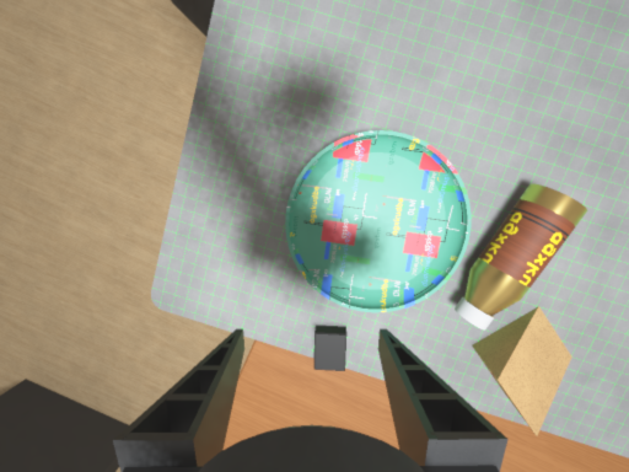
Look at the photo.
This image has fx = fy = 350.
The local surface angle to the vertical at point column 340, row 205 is 90°.
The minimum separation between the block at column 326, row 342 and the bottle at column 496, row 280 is 0.100 meters.
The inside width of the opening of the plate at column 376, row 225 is 0.155 meters.
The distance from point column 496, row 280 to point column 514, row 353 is 0.069 meters.
